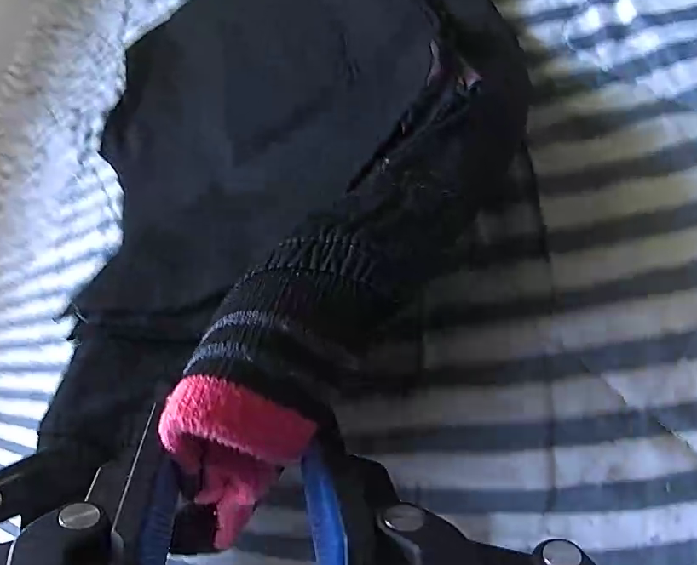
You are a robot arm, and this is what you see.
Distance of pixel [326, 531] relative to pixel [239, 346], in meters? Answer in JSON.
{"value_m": 0.042}
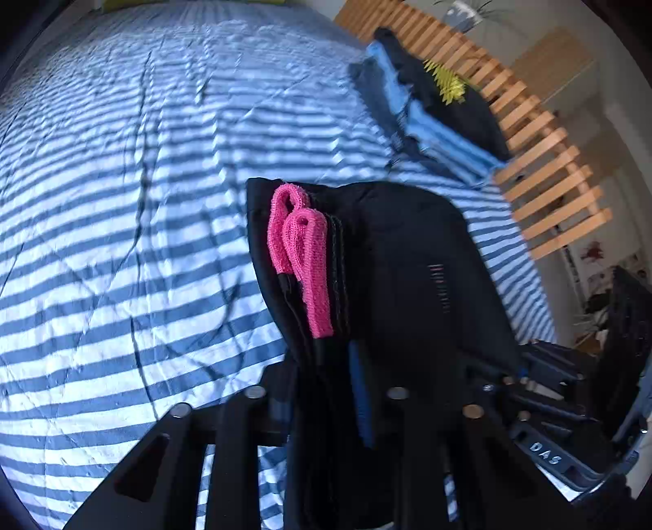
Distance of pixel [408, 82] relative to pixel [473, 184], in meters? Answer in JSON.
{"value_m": 0.228}
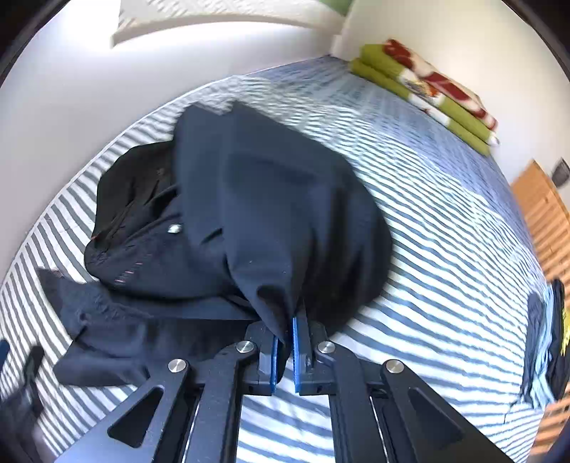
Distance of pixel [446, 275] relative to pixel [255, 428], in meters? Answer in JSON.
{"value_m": 0.312}
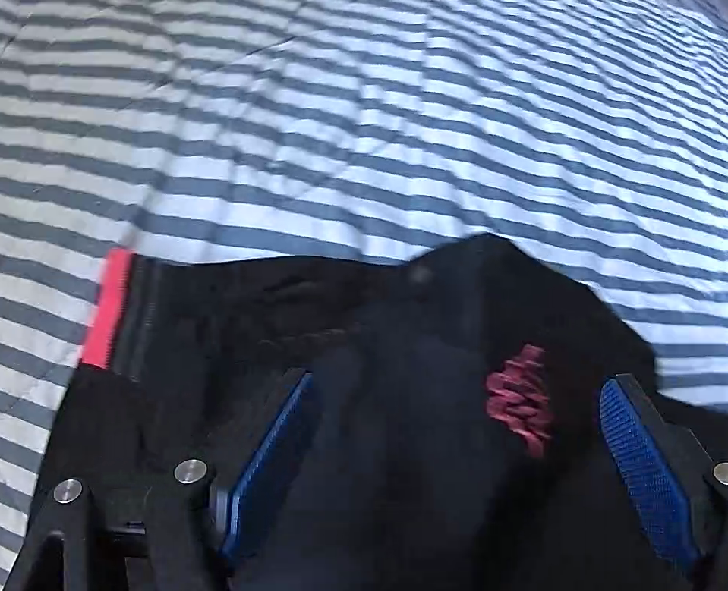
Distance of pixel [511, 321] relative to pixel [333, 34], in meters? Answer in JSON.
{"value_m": 0.229}
